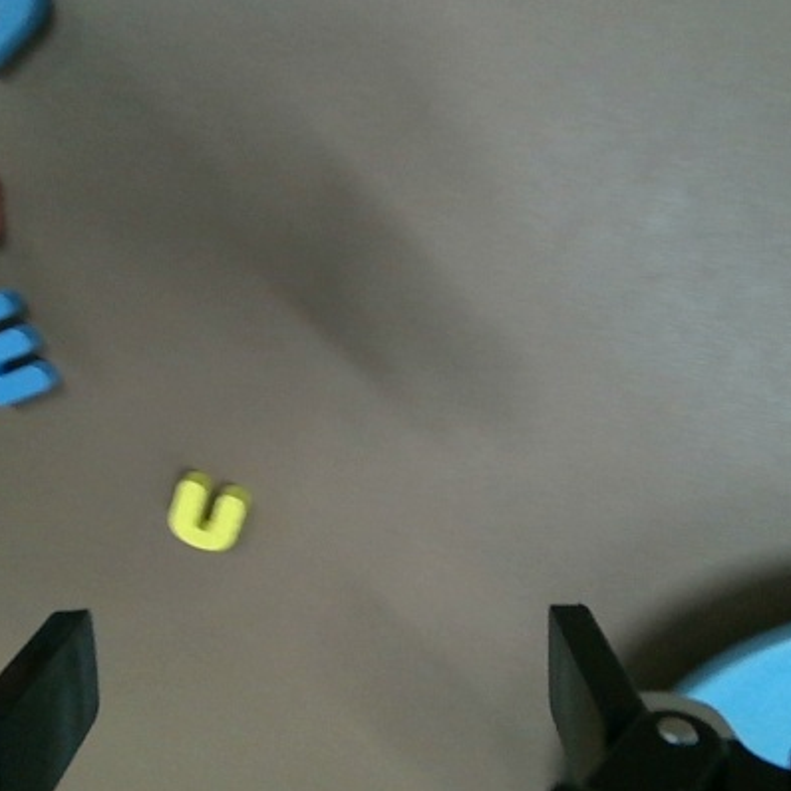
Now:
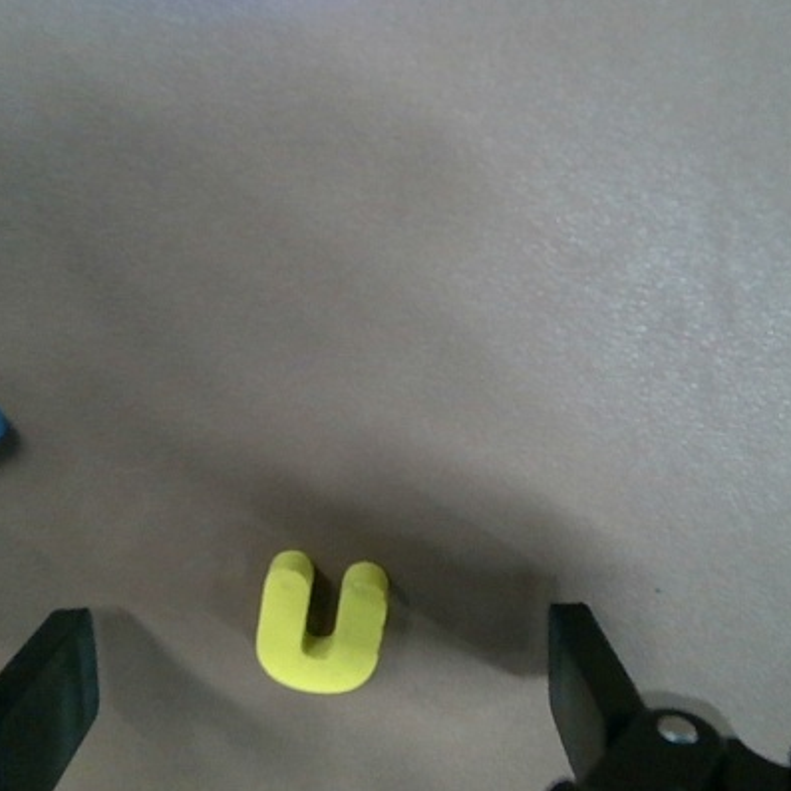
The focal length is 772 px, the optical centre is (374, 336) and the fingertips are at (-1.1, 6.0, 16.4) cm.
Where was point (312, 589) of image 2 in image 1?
[206, 493]
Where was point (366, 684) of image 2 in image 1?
[228, 549]
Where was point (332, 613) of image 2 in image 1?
[215, 509]
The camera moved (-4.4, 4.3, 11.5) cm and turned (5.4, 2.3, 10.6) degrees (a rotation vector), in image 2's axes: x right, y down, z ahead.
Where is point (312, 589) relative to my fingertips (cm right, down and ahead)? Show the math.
In image 1: (206, 493)
Lens distortion: small
Corrected for the turn = (206, 493) rotated by (-5.4, -2.3, -10.6) degrees = (208, 604)
Disparity in x = 208 - 312 = -104 px
Pixels from centre = 208 - 374 = -166 px
Depth = (focal length · move right - pixels from centre · move ahead) / disparity = (772 · (-4.4) - (-166) · 11.5) / (-104) = (-3396.8 - (-1909)) / (-104) = -1487.8 / (-104) = 14.3 cm
Right of the camera = (x - centre x) · depth / focal length = (312 - 374) · 14.3 / 772 = -1.1 cm
Down from the camera = (y - centre y) · depth / focal length = (589 - 336) · 14.3 / 772 = 4.7 cm
Offset = (right, down, depth) - fingertips = (-1.1, 4.7, 14.3) - (-1.1, 6.0, 16.4) = (0.0, -1.3, -2.1) cm
If I closed now, would that point be between the fingertips? maybe
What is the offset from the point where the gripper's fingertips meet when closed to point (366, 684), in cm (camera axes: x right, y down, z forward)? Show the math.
In image 1: (228, 549)
Lens distortion: small
Corrected for the turn = (228, 549) rotated by (-5.4, -2.3, -10.6) degrees = (241, 659)
Disparity in x = 241 - 366 = -125 px
Pixels from centre = 241 - 374 = -133 px
Depth = (focal length · move right - pixels from centre · move ahead) / disparity = (772 · (-4.4) - (-133) · 11.5) / (-125) = (-3396.8 - (-1529.5)) / (-125) = -1867.3 / (-125) = 14.9 cm
Right of the camera = (x - centre x) · depth / focal length = (366 - 374) · 14.9 / 772 = -0.2 cm
Down from the camera = (y - centre y) · depth / focal length = (684 - 336) · 14.9 / 772 = 6.7 cm
Offset = (right, down, depth) - fingertips = (-0.2, 6.7, 14.9) - (-1.1, 6.0, 16.4) = (0.9, 0.7, -1.5) cm
If I closed now, would that point be between the fingertips? yes
